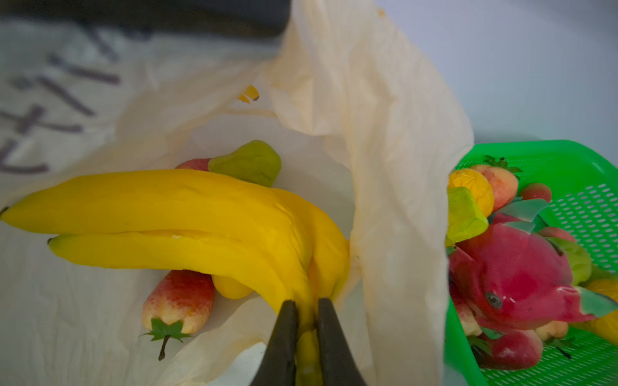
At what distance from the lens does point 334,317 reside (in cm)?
7.9

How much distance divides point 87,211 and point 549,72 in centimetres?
58.7

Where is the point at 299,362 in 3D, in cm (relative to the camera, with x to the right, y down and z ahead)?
(-0.2, 5.3, 6.9)

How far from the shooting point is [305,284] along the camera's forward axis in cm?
9.8

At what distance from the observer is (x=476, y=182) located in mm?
232

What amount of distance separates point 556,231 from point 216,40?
0.489m

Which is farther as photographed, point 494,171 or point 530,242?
point 494,171

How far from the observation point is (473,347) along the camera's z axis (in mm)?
233

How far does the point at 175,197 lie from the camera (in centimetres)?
13.2

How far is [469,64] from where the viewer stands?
0.380 meters

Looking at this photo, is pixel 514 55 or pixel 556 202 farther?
pixel 556 202

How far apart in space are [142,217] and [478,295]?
274mm

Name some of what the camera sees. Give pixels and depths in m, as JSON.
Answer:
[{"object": "strawberry", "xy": [179, 301], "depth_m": 0.202}]

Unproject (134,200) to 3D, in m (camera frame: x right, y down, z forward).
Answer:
(-0.105, 0.008, 0.133)

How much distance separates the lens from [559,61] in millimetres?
325

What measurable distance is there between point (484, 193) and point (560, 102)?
0.296 m

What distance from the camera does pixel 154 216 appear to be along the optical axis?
134mm

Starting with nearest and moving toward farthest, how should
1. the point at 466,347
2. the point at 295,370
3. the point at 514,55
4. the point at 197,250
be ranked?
the point at 295,370 → the point at 197,250 → the point at 466,347 → the point at 514,55
